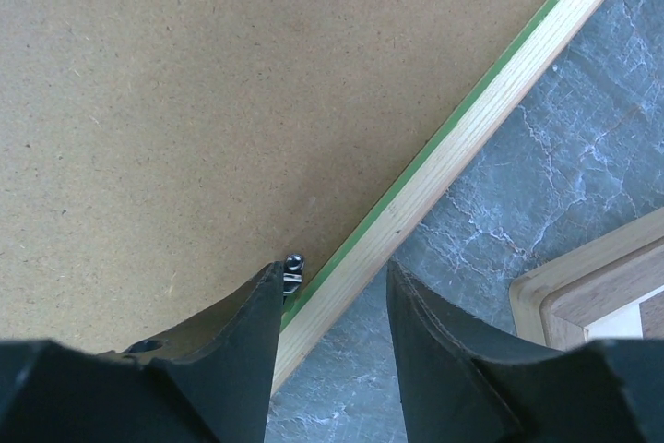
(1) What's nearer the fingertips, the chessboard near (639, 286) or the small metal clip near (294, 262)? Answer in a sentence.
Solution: Of the chessboard near (639, 286) and the small metal clip near (294, 262), the fingers are closer to the small metal clip.
